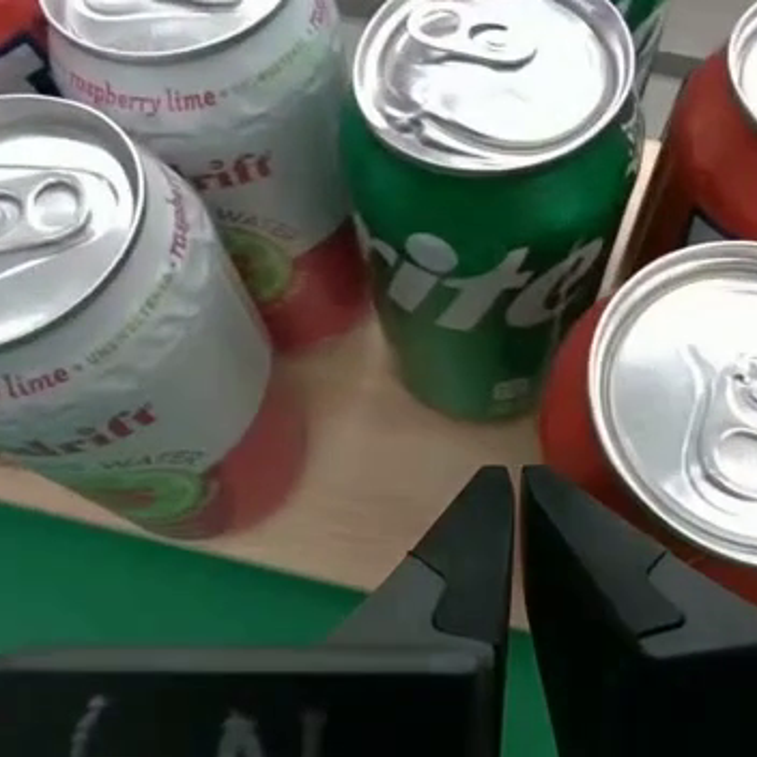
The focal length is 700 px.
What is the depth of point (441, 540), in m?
0.077
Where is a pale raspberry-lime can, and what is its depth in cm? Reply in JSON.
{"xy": [213, 74], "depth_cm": 13.8}
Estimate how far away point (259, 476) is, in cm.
19.1
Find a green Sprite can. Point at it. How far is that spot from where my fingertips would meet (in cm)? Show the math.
Where the fingertips would meet: pixel (529, 503), depth ≈ 10.9 cm
Green Sprite can: pixel (491, 127), depth ≈ 12.5 cm
Forward = object depth − fingertip depth = 12.5 − 10.9 = 1.6 cm
Right of the fingertips ≈ -0.5 cm
Down from the fingertips ≈ -6.4 cm
Total distance = √(forward² + right² + down²) = √(1.6² + (-0.5)² + (-6.4)²) = 6.6 cm
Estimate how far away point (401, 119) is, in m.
0.126
